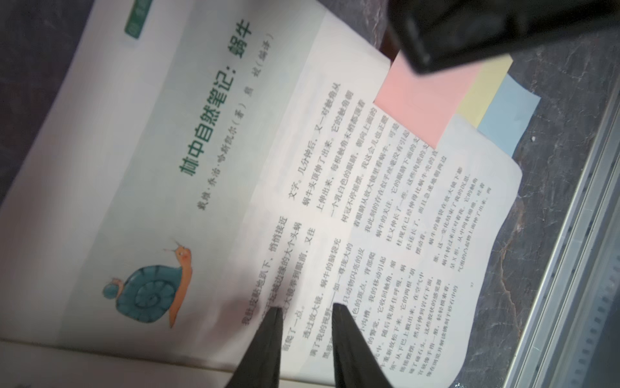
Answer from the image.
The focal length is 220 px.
Tell me if the point at (x=437, y=233) is beyond 0.06 m from the camera.
yes
Calculate the distance from the point at (x=303, y=105) to the point at (x=550, y=375). Use metres.
0.34 m
What's the camera depth reading for the point at (x=553, y=240)? Use metres.
0.20 m
Along the viewing direction, how far away is the point at (x=506, y=223)? Use metres.
0.17 m
Estimate the camera's range to the point at (x=299, y=157). Use metres.
0.11 m
how far away is the point at (x=550, y=375) from the camera in this shot
Use metres.
0.22 m
